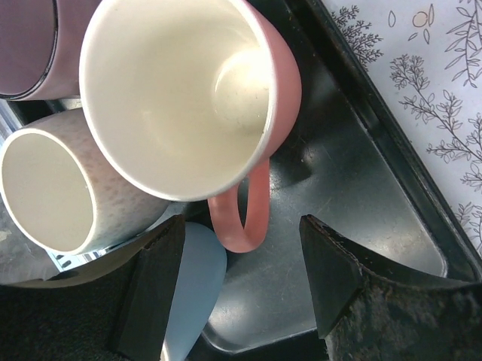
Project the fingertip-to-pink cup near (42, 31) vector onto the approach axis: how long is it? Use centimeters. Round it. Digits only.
12
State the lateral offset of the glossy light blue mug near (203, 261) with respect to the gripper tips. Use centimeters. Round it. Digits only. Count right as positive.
-3
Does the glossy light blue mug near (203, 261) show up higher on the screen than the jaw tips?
no
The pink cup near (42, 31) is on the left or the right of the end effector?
left
